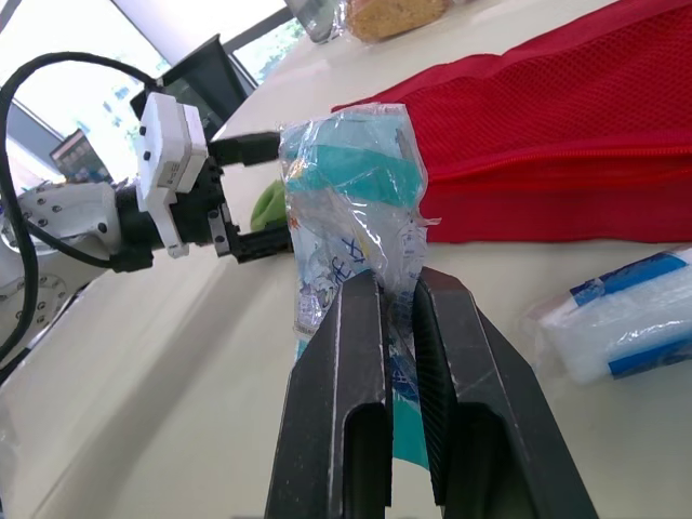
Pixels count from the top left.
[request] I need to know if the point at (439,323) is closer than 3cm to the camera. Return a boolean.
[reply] false
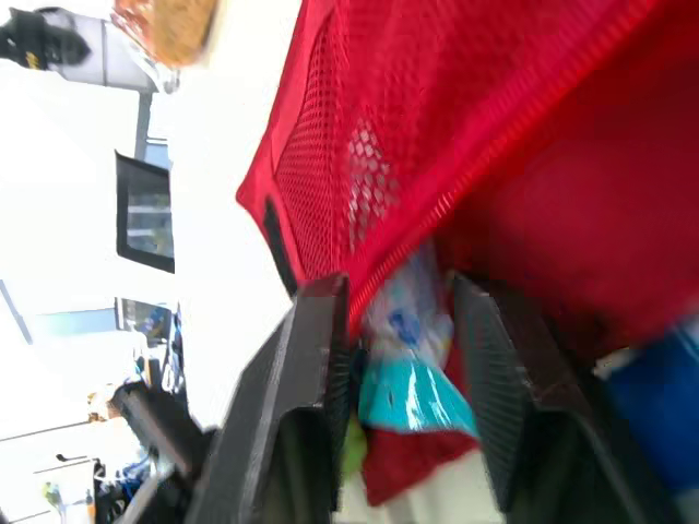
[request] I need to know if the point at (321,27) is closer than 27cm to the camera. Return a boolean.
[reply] true
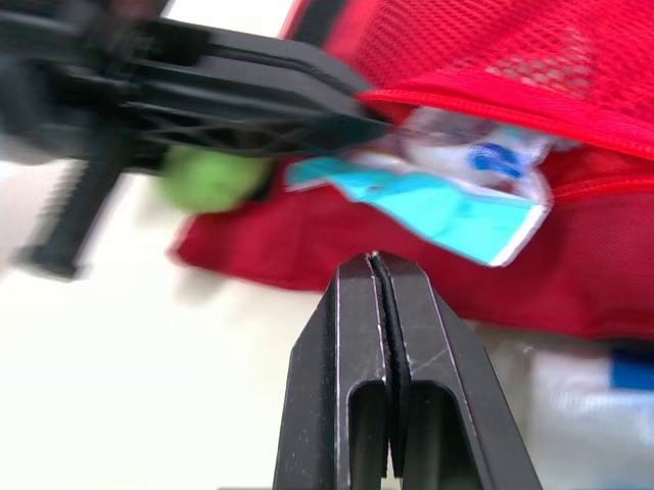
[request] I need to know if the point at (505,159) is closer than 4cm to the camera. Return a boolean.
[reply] false
